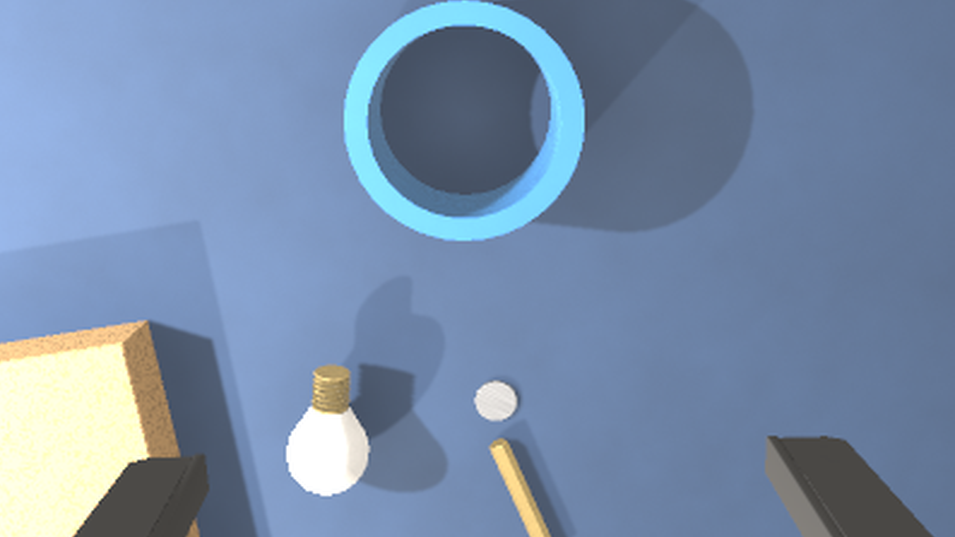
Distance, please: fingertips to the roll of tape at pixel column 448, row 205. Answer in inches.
11

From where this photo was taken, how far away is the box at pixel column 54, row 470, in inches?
16

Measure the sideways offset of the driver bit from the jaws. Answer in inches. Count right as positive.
1

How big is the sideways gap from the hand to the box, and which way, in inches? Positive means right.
-7

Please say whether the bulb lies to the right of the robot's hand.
No

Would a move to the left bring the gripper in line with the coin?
No

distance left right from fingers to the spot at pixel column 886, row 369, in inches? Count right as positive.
8

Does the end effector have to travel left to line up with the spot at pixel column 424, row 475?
Yes

